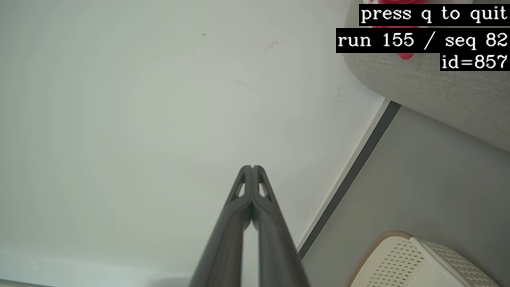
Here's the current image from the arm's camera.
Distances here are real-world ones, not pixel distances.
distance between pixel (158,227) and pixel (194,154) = 293 mm
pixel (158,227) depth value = 635 mm
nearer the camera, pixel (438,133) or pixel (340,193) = pixel (438,133)
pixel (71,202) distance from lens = 559 mm
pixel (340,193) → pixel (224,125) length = 494 mm
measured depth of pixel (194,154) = 557 mm
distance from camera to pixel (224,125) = 546 mm
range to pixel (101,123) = 479 mm
